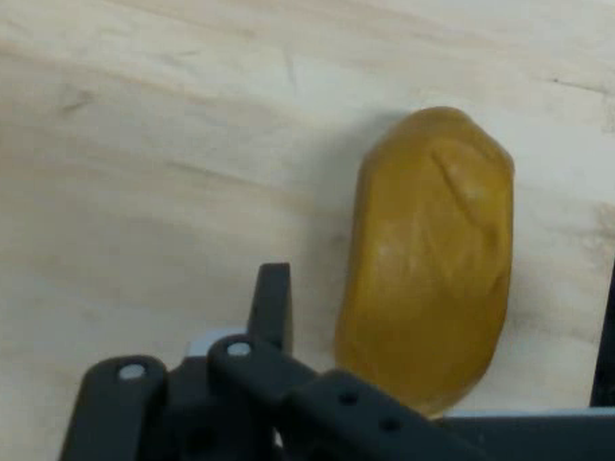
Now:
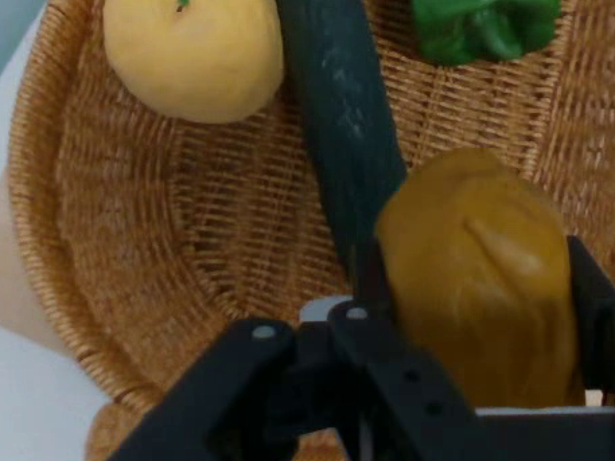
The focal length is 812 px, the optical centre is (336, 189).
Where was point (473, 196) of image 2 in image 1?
moved
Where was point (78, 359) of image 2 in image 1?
out of view
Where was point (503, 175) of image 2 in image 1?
moved
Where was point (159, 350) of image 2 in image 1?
out of view
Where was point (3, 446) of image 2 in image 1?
out of view
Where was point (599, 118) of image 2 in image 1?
out of view
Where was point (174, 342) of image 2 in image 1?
out of view
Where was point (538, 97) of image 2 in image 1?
out of view
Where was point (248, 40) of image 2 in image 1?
out of view
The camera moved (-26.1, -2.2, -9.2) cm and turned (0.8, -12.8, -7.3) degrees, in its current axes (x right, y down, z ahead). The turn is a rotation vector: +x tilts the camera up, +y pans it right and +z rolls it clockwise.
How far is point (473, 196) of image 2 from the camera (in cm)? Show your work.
Same point in image 1: it moved, so can't triangulate
Depth by eye ≈ 18.1 cm
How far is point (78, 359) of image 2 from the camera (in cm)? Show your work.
Same point in image 1: out of view, so can't triangulate
Depth by eye ≈ 32.1 cm
